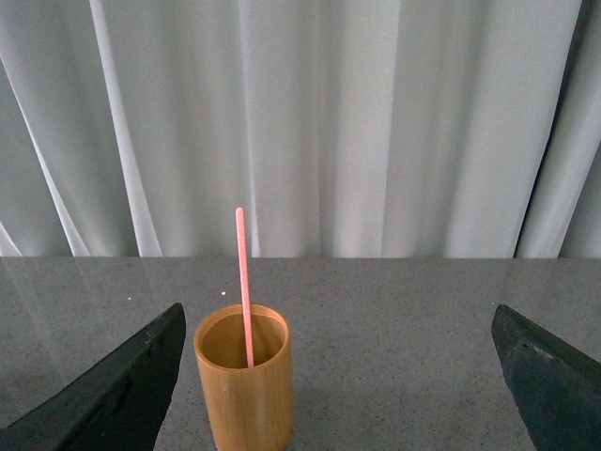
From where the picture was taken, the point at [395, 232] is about 62.4 cm away.
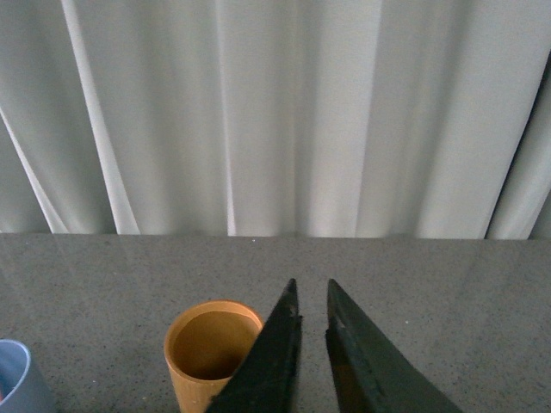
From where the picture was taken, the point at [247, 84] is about 45.7 cm away.
